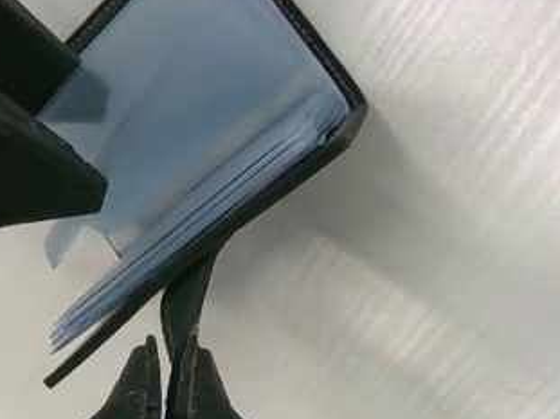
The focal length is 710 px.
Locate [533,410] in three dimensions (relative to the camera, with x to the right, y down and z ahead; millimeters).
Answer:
(77, 62, 220)

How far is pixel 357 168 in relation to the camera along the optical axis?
228 mm

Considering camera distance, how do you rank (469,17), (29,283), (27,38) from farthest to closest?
1. (29,283)
2. (469,17)
3. (27,38)

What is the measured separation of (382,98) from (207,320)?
95 millimetres

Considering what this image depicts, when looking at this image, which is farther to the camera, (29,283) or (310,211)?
(29,283)

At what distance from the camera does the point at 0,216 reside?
17.6 centimetres

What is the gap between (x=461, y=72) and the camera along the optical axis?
0.217 m

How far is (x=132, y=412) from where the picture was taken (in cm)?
10.1

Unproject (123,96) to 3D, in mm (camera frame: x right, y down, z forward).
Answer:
(-53, -38, 239)

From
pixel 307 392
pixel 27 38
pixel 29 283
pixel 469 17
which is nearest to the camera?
pixel 27 38

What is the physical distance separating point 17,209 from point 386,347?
0.123m

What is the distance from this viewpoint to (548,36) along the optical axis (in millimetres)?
210

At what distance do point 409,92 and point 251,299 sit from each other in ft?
0.276

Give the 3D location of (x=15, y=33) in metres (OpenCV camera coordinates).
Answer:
(-0.071, -0.047, 0.187)

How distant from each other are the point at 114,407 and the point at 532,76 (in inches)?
6.29

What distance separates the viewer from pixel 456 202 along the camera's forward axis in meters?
0.221

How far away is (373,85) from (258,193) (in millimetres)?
79

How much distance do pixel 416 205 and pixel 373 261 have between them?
22 millimetres

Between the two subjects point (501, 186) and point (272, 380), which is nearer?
point (501, 186)

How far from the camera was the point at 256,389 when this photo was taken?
9.62 inches

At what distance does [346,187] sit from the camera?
23.0cm

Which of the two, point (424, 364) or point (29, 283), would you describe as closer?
point (424, 364)

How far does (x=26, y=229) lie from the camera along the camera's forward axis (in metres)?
0.266
